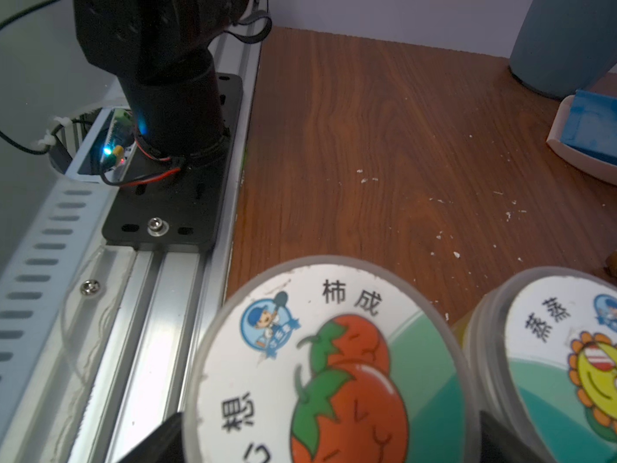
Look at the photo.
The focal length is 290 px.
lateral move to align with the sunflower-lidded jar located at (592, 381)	Right: 9.4 centimeters
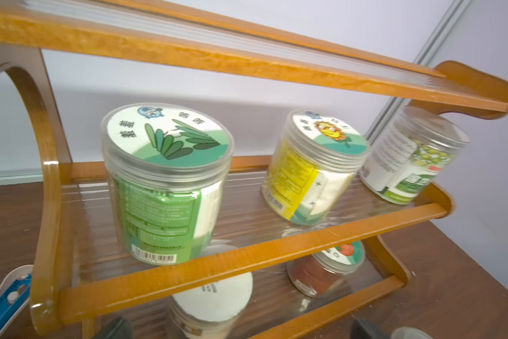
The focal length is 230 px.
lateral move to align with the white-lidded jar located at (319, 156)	Right: 7.3 centimeters
